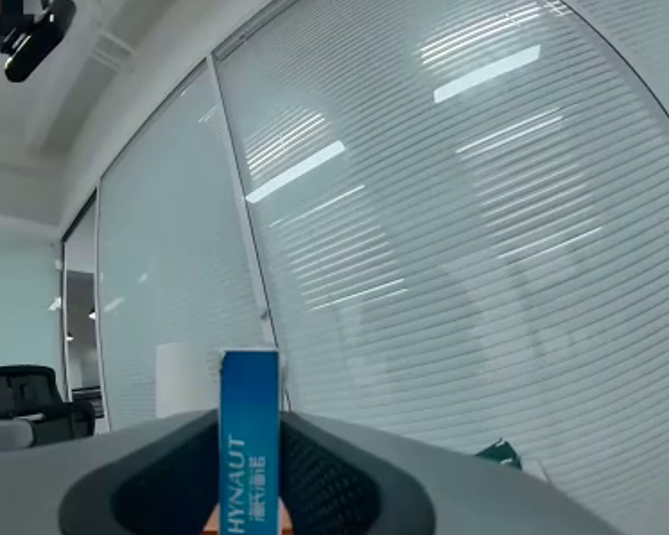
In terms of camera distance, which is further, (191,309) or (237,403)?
(191,309)

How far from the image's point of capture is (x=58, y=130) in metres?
1.59

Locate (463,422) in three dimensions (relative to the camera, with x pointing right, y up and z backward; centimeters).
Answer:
(26.2, -28.6, -48.0)

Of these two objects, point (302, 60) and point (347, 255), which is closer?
point (347, 255)

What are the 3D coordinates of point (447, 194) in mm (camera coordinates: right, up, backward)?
(234, 146, -560)

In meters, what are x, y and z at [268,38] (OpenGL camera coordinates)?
(-0.192, 0.881, -0.847)

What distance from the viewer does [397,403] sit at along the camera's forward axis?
0.53m

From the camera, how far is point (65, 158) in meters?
1.81

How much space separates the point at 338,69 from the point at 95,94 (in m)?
2.48

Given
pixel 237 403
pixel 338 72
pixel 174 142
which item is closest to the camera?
pixel 237 403

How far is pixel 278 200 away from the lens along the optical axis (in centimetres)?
71.5

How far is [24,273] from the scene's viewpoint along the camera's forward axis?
1.21m

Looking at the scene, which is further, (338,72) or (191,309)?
(191,309)

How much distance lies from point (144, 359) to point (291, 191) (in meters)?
0.87

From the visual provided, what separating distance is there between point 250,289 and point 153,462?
68.5cm

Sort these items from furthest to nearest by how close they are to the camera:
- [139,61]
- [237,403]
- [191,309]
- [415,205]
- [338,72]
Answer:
[139,61] > [191,309] > [338,72] > [415,205] > [237,403]

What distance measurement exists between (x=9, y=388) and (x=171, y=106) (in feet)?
4.40

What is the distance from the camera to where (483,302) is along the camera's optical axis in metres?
0.51

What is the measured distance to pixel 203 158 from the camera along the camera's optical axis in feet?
2.86

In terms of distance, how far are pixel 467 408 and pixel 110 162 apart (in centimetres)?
198.4

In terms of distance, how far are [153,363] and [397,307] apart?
2.928 feet

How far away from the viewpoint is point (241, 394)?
0.278ft

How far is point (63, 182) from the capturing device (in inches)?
67.50
